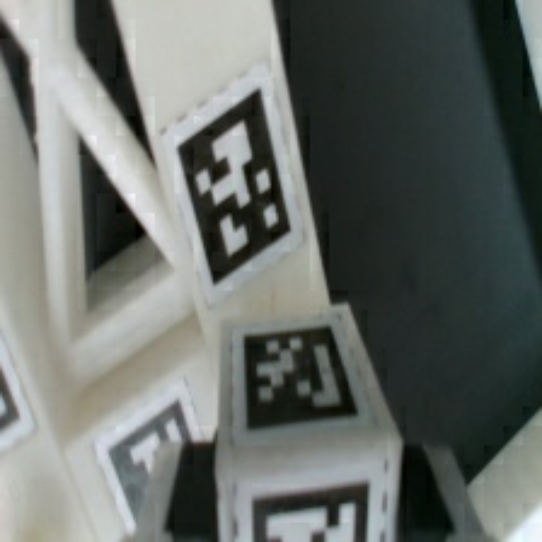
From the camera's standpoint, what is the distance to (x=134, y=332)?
0.106 metres

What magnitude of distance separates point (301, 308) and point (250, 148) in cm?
2.7

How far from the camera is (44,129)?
97 millimetres

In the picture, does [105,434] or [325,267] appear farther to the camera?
[325,267]

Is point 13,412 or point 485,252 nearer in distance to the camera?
point 13,412

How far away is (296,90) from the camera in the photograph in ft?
0.596

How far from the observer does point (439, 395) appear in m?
0.221

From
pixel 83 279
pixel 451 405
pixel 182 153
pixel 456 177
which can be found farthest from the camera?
pixel 451 405

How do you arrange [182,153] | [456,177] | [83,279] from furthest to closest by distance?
1. [456,177]
2. [83,279]
3. [182,153]

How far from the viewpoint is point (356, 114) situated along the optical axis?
186 mm

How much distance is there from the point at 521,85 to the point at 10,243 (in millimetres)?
217

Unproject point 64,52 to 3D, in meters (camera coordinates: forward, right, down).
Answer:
(0.096, -0.053, -0.030)

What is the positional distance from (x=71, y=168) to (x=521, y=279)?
220 millimetres

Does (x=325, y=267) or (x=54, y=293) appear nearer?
(x=54, y=293)

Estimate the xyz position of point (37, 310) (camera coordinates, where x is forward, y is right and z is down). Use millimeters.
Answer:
(103, -64, 7)

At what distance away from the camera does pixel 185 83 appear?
3.50 inches

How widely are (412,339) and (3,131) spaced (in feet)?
0.626

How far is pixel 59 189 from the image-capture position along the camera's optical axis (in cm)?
10.1

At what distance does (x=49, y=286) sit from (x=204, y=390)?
4.5 centimetres

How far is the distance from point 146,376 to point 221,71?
1.94 inches

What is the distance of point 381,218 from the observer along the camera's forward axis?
0.197 m

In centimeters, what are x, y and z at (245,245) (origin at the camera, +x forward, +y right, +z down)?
(9.6, -0.7, -0.3)

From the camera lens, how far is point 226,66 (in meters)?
0.089
